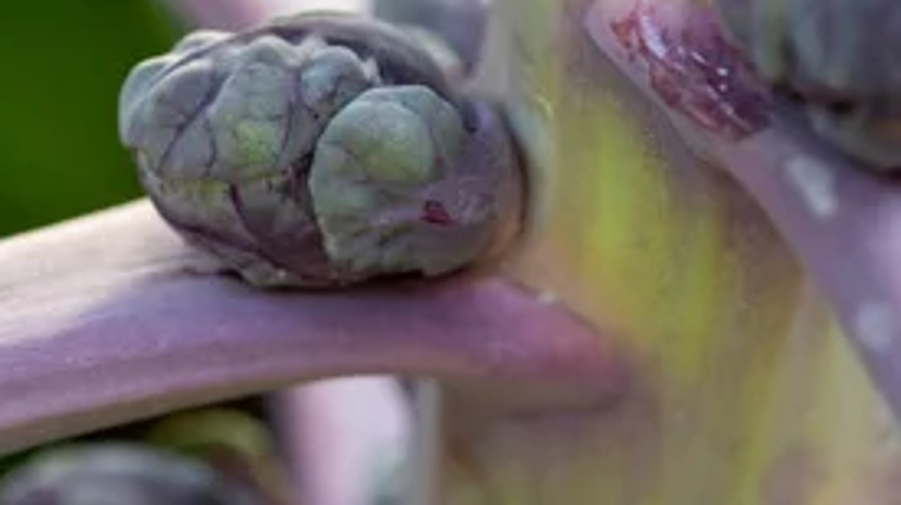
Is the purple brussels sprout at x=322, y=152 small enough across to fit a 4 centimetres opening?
Yes
